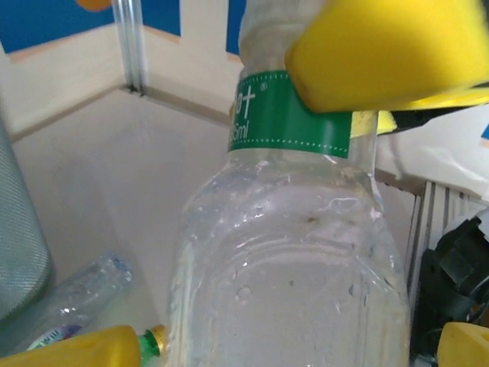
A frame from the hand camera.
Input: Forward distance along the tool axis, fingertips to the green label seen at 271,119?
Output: approx. 1.1 cm
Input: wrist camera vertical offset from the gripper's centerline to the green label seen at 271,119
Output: up by 5.7 cm
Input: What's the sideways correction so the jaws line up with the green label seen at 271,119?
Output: left by 0.4 cm
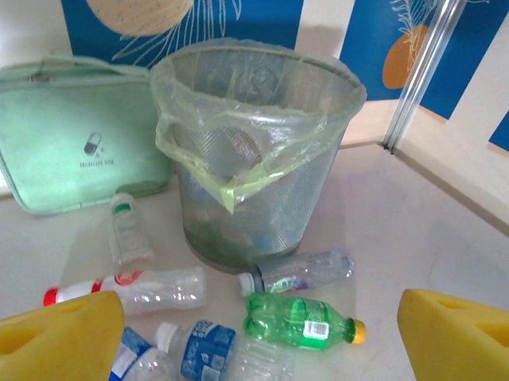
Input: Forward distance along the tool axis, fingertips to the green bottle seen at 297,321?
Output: approx. 20.5 cm
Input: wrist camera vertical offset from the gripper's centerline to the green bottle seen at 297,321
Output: down by 23.9 cm
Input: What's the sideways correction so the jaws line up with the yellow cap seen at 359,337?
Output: right by 13.4 cm
